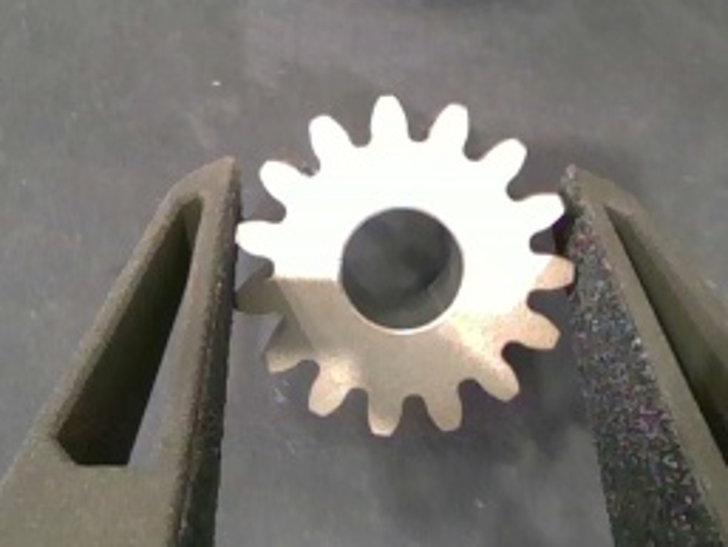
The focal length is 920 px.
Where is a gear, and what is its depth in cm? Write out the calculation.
Location: (392, 355)
Edge pixels: (405, 117), (405, 398)
Size in pixels = 398 - 117 = 281 px
Real size ≈ 3.8 cm
Distance = focal length · real size / size in pixels = 920 · 3.8 / 281 = 12.4 cm
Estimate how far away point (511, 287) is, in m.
0.123
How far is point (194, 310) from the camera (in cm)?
9.3
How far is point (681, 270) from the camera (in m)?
0.100
